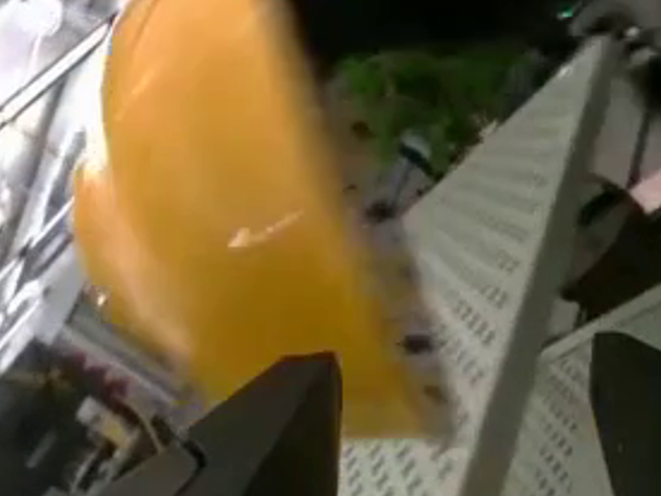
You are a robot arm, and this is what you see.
Give me the depth of the spot at (446, 228). [centimeters] Round it. Say it as you would aloud. Answer: thirty-eight centimetres
Between the spot at (111, 458) and the spot at (458, 494), which is further from where the shot was taken? Answer: the spot at (111, 458)
What's the camera depth reading for the spot at (580, 204) (centimeters)? Round it. Say it as you would aloud. Answer: twenty-six centimetres
Farther one, the spot at (547, 204) or the spot at (465, 44)? Answer: the spot at (547, 204)
Depth to the spot at (564, 106), please. [centimeters] Round it. Say it as you would aloud. Answer: thirty-three centimetres
